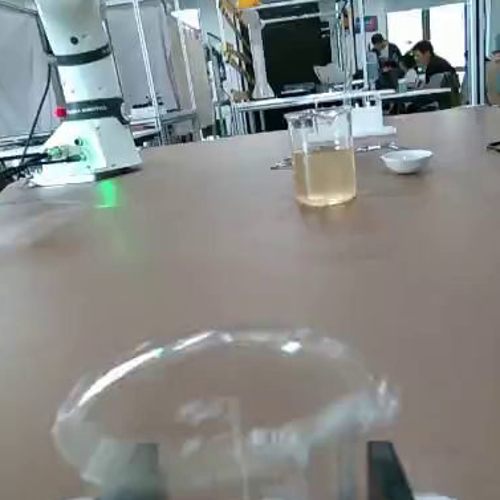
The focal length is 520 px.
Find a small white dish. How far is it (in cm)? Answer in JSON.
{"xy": [407, 161], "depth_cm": 66.3}
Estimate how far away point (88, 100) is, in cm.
100.6
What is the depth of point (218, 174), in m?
0.901
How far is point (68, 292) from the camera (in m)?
0.392
